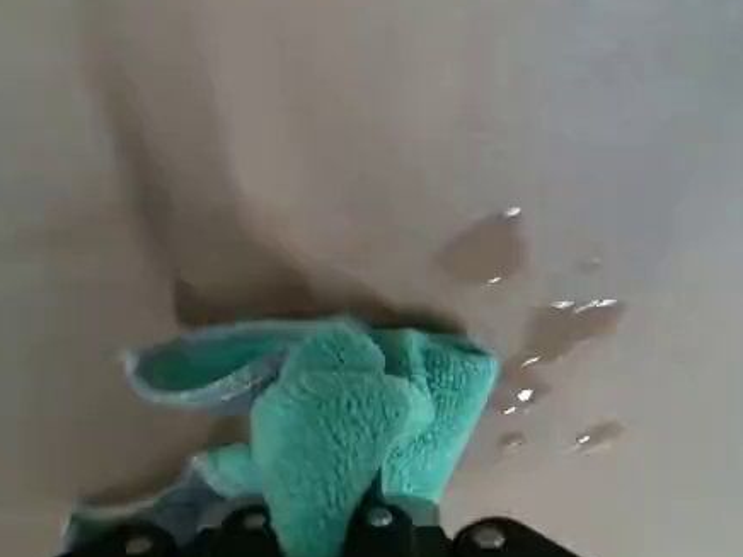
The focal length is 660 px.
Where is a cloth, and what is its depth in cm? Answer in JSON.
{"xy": [355, 402], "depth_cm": 12.6}
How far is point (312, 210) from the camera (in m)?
0.155
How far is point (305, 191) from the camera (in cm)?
15.1
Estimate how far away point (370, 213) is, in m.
0.158
